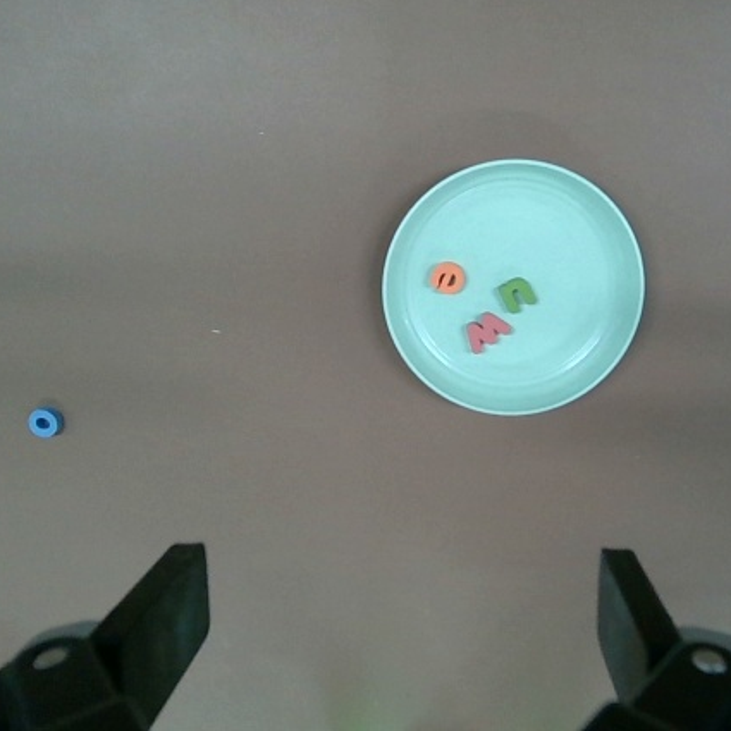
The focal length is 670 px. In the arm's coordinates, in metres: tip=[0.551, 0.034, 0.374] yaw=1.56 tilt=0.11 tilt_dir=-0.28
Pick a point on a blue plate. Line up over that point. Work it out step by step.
Blue plate: pixel (535, 222)
Where the gripper would land: (448, 293)
Error right in the picture ≈ 0.067 m
Error up in the picture ≈ 0.055 m
Picture right, in the arm's axes = (cos(yaw), sin(yaw)) = (cos(1.56), sin(1.56)) = (0.011, 1.000)
Picture up, in the arm's axes = (-sin(yaw), cos(yaw)) = (-1.000, 0.011)
Move = error right * picture right + error up * picture up = 0.067 * (0.011, 1.000) + 0.055 * (-1.000, 0.011) = (-0.054, 0.068) m
New position = tip + move = (0.551, 0.034) + (-0.054, 0.068) = (0.497, 0.102) m
Length of the move = sqrt((-0.054)^2 + 0.068^2) = 0.087 m
Lined up before moving (within 0.02 m)? 0.087 >= 0.02, so no
